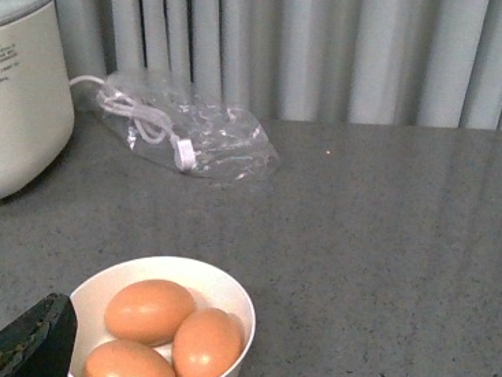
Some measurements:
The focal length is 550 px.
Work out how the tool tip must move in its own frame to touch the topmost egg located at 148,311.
Left 67 millimetres, then down 168 millimetres, then forward 181 millimetres
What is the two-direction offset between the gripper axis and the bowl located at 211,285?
Left 29 millimetres, then down 169 millimetres
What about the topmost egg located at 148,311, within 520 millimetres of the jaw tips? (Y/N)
Y
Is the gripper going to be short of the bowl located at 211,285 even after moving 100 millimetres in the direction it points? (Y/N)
Y
